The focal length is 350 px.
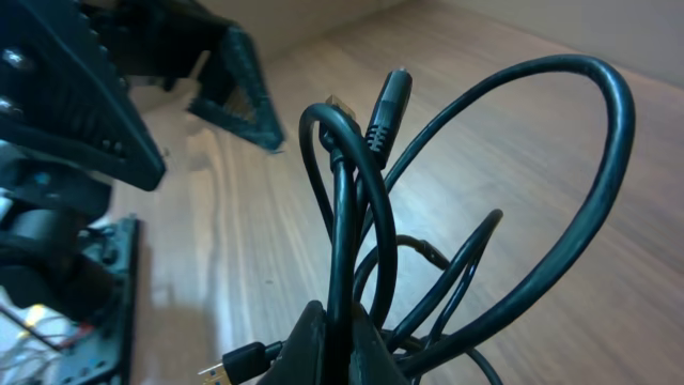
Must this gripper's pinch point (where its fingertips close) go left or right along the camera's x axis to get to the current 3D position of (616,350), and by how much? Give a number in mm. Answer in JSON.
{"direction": "right", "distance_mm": 218}

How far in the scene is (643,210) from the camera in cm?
34.2

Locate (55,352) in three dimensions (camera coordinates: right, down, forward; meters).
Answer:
(-0.305, 0.173, 0.369)

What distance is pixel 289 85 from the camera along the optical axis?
2.357ft

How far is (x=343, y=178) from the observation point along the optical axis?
9.8cm

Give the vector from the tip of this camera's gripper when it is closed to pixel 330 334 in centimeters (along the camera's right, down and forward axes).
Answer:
(-0.2, -0.1, -1.3)

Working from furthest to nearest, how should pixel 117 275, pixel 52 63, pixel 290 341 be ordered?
pixel 117 275, pixel 52 63, pixel 290 341

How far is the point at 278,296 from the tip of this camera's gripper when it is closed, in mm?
303

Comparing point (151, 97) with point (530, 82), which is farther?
point (151, 97)

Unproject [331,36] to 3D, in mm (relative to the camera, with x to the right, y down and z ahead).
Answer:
(-16, -375, 836)

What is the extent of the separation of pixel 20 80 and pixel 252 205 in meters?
0.370

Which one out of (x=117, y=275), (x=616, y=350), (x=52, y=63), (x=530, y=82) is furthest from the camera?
(x=530, y=82)

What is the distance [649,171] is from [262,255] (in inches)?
17.45

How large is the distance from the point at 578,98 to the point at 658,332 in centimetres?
32.4

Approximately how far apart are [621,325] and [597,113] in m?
0.289

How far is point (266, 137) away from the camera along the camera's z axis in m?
0.218

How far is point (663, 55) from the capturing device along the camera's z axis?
44.8 centimetres

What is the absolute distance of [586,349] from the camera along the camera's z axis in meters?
0.274

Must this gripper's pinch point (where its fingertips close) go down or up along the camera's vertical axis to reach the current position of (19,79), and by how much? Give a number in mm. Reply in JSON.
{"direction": "up", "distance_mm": 76}

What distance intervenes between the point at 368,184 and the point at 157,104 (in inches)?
34.19

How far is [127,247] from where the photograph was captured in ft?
1.502

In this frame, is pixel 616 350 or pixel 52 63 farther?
pixel 616 350

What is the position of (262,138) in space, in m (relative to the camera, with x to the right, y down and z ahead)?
(-0.048, -0.034, 0.220)

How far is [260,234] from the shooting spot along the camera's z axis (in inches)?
17.72

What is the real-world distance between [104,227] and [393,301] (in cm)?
42.5

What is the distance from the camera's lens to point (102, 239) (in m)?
0.472

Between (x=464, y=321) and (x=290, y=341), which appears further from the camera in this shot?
(x=464, y=321)
